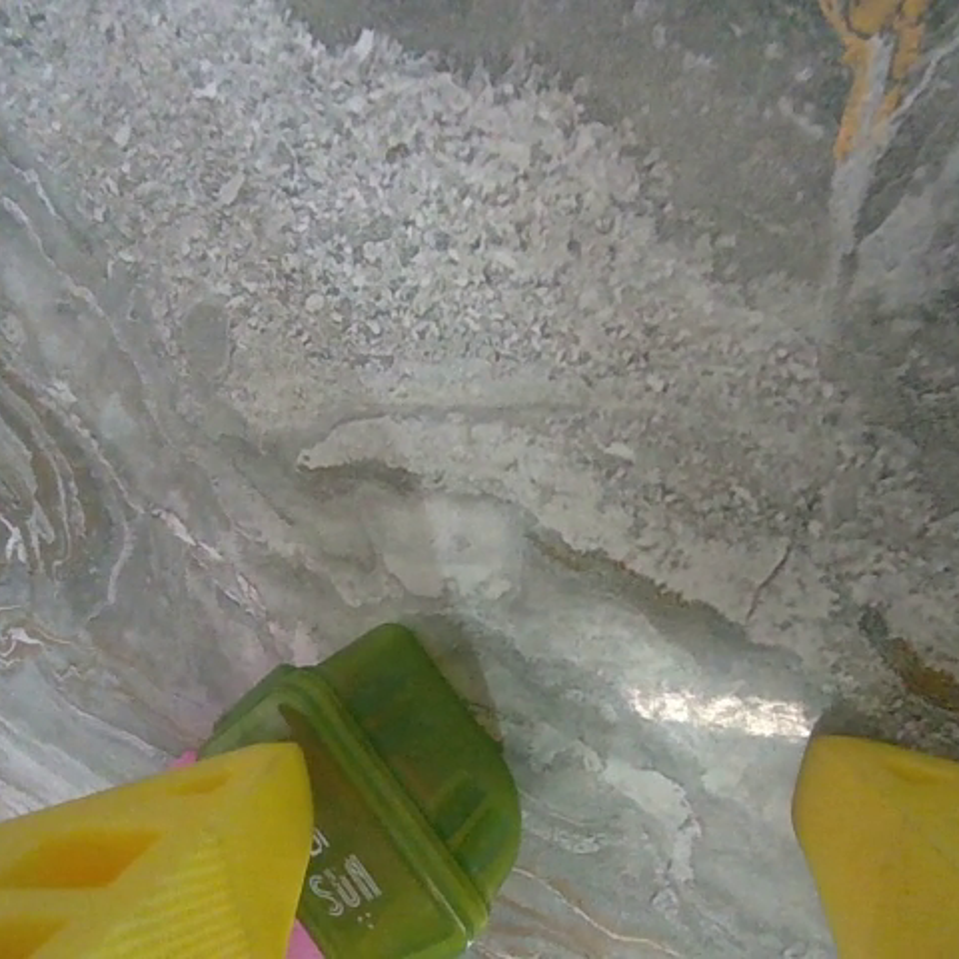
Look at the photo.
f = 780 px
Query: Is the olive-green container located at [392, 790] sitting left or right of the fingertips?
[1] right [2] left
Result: [2] left
